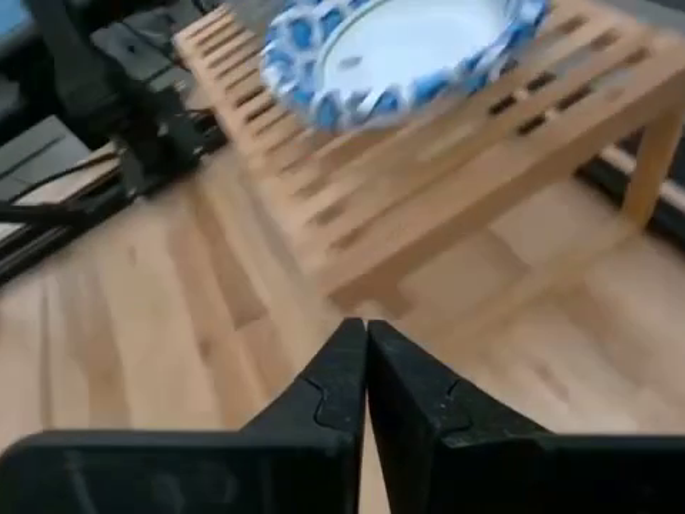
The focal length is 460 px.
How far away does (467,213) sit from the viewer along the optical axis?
0.265 m

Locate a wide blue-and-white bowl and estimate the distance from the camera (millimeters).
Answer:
(403, 44), 338 millimeters

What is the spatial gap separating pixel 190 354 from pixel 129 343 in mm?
89

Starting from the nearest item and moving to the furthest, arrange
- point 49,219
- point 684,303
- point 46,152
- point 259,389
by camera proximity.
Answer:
point 684,303
point 259,389
point 49,219
point 46,152

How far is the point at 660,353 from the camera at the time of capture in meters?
0.351

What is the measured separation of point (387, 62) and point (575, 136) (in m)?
0.142

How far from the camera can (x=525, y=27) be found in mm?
255

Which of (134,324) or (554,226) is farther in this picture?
(134,324)

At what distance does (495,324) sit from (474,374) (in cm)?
4.7

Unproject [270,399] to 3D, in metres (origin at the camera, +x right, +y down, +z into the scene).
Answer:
(-0.066, 0.130, 0.422)

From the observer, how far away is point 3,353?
56.4 centimetres

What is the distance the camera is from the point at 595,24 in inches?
11.80

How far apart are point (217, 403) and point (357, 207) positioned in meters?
0.260

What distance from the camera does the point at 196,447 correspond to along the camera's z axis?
3.5 cm

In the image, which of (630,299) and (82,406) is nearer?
(630,299)

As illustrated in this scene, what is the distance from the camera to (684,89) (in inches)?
10.94

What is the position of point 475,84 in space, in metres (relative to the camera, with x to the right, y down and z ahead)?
(0.071, -0.092, 0.253)

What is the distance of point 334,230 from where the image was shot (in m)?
0.281
